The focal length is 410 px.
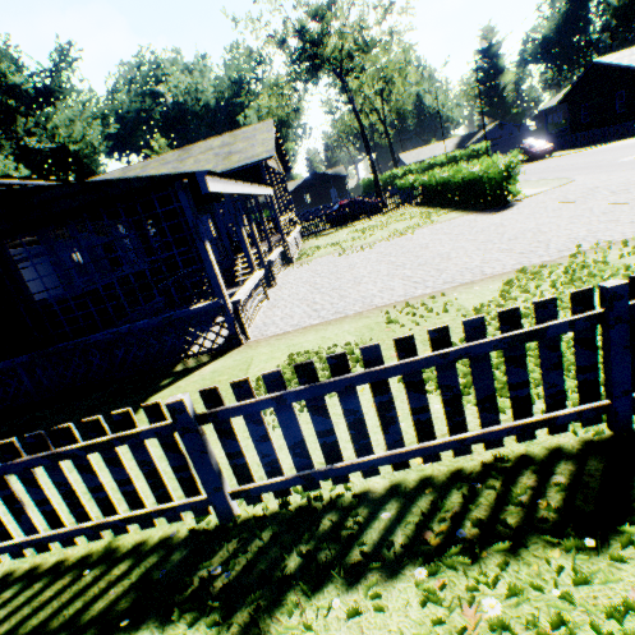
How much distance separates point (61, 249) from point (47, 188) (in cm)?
200

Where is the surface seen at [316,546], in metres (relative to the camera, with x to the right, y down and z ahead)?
(-0.01, 1.80, 3.10)

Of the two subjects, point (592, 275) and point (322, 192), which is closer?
point (592, 275)

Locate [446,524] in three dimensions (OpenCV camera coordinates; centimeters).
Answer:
(97, 155, 296)

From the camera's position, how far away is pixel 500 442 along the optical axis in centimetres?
347

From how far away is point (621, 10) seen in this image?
2616 inches

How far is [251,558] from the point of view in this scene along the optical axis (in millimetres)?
3165

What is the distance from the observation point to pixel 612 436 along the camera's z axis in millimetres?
3339

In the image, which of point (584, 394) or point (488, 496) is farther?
point (584, 394)

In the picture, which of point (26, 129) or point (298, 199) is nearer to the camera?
point (26, 129)

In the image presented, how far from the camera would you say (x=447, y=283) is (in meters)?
9.00

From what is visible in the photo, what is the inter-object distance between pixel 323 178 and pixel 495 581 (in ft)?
246

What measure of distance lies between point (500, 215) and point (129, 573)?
15977mm

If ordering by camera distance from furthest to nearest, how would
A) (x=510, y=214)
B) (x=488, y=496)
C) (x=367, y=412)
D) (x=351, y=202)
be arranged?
(x=351, y=202)
(x=510, y=214)
(x=367, y=412)
(x=488, y=496)

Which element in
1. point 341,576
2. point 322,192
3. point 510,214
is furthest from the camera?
point 322,192

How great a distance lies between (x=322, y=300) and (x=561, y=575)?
869 cm

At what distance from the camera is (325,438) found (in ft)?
11.4

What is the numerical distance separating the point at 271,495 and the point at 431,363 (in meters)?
2.00

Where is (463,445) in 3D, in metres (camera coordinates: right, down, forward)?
(1.25, 1.10, 3.44)

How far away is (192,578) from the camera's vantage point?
3085 millimetres

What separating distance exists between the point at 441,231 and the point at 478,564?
47.7ft

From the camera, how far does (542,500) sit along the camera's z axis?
115 inches

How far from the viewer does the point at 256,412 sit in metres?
3.37
